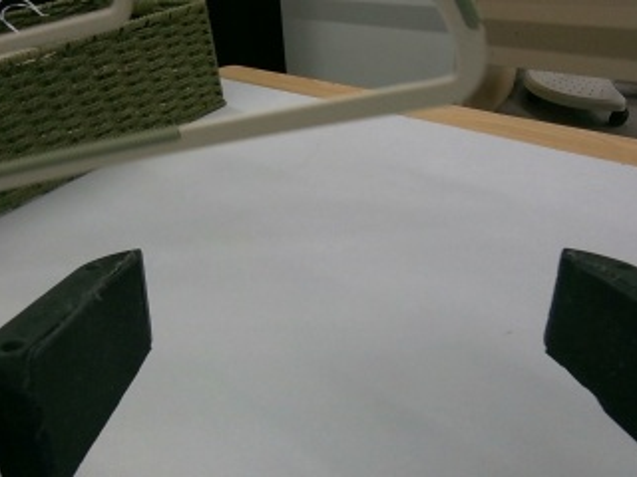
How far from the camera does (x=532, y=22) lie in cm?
126.9

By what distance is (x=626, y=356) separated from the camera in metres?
0.070

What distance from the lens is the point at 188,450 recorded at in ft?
0.666

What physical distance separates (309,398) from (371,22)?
151.6 cm

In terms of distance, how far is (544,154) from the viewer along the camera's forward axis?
0.383m

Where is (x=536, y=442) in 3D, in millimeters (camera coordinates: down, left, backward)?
(91, -97, -194)

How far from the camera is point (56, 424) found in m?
0.064

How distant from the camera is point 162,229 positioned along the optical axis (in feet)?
1.137

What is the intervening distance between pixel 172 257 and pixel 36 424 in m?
0.267

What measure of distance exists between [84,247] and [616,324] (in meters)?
0.353

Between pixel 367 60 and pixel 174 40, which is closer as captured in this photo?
pixel 174 40

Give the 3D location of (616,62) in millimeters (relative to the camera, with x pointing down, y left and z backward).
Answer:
(-483, -815, -1197)

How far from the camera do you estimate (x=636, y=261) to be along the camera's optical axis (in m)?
0.275

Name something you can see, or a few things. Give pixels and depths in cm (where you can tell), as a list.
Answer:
- basket [88, 82]: 40.3 cm
- hanger [188, 134]

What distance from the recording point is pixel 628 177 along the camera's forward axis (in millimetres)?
345

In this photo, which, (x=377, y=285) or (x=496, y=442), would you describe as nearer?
(x=496, y=442)

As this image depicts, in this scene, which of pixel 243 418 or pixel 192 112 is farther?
pixel 192 112

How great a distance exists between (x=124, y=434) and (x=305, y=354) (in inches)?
3.92
